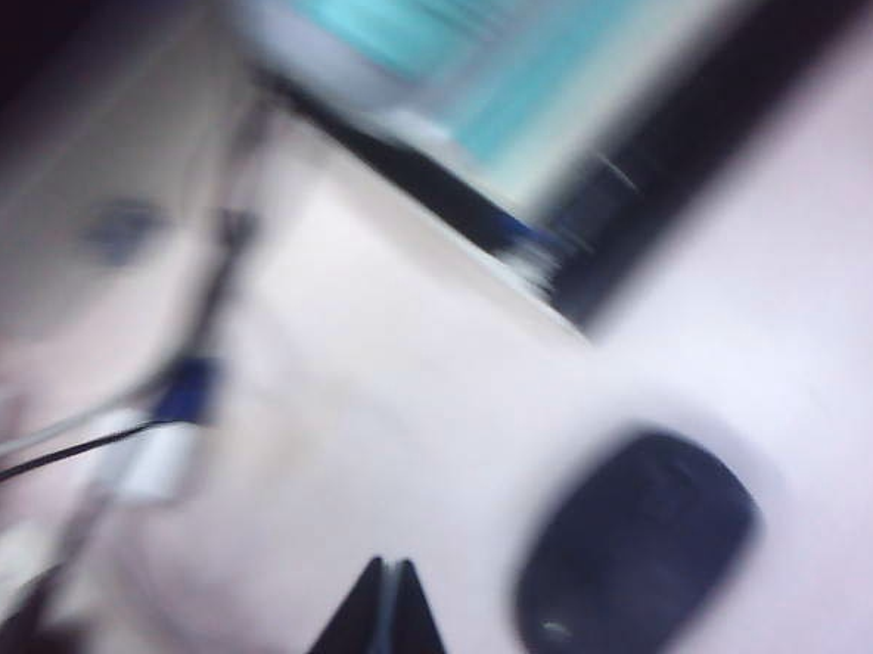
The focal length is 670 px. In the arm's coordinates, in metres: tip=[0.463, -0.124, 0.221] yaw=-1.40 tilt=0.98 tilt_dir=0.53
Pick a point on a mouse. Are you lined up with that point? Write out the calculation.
Mouse: at (637, 545)
Spot straight below the gripper: (642, 579)
Error right in the picture ≈ 0.000 m
Error up in the picture ≈ 0.010 m
Picture right, in the arm's axes = (cos(yaw), sin(yaw)) = (cos(-1.40), sin(-1.40)) = (0.170, -0.985)
Picture up, in the arm's axes = (-sin(yaw), cos(yaw)) = (0.985, 0.170)
Move = error right · picture right + error up · picture up = 0.000 · (0.170, -0.985) + 0.010 · (0.985, 0.170) = (0.010, 0.002) m
Target = tip + move = (0.463, -0.124) + (0.010, 0.002) = (0.473, -0.122) m
Distance to move = √(0.010² + 0.002²) = 0.010 m
Lined up (within 0.02 m)? 0.010 < 0.02, so yes
